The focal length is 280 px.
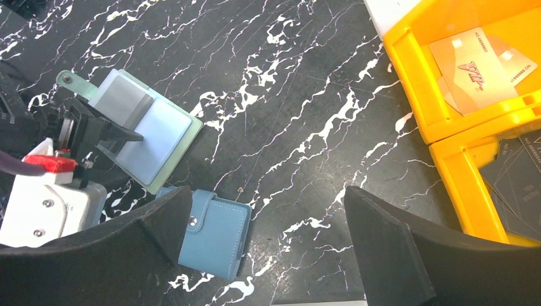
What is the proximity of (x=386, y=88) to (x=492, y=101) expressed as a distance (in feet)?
0.326

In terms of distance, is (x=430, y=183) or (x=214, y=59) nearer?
(x=430, y=183)

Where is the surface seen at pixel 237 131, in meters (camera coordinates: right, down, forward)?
(-0.040, -0.028, 0.326)

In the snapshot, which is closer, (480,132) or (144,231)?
(144,231)

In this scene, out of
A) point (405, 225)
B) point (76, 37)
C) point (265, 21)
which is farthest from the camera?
point (76, 37)

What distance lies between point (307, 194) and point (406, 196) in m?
0.098

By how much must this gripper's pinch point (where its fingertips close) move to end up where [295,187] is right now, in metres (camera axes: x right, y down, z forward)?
(0.028, 0.015, 0.149)

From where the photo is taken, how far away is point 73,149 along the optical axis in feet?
0.701

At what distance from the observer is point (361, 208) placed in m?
0.118

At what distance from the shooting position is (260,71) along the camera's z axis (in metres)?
0.337

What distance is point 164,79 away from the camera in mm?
363

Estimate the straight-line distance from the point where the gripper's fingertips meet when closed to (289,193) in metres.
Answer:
0.152

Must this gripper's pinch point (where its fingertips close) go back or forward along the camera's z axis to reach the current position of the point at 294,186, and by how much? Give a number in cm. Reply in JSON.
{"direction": "forward", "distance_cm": 14.9}

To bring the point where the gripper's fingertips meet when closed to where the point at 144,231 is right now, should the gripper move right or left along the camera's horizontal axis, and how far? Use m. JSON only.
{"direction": "left", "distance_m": 0.040}

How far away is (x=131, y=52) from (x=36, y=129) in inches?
7.73

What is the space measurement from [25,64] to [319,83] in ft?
1.479

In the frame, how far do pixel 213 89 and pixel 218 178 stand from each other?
113 mm

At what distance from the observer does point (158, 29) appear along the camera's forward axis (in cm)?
38.4

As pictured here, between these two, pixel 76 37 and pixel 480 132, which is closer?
pixel 480 132

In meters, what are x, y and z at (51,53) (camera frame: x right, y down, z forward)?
(-0.335, -0.156, 0.417)

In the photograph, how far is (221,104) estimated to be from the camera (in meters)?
0.338

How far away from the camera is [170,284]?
11.0cm

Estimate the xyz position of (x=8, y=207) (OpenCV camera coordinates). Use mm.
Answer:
(-160, 31, 166)

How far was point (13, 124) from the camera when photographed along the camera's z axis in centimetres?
21.5

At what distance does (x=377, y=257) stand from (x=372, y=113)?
0.225 m

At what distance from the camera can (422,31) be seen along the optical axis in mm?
271

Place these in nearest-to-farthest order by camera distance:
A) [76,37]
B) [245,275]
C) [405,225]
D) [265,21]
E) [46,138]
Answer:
[405,225] < [46,138] < [245,275] < [265,21] < [76,37]
